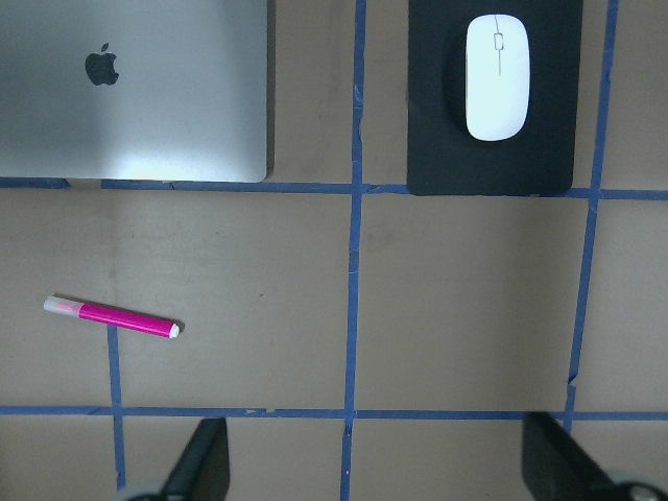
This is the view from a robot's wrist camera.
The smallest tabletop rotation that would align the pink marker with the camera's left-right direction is 13°.
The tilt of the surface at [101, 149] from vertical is 89°.
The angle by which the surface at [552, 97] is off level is 0°.
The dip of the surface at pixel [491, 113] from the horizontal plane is 7°.
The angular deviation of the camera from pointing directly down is 10°.
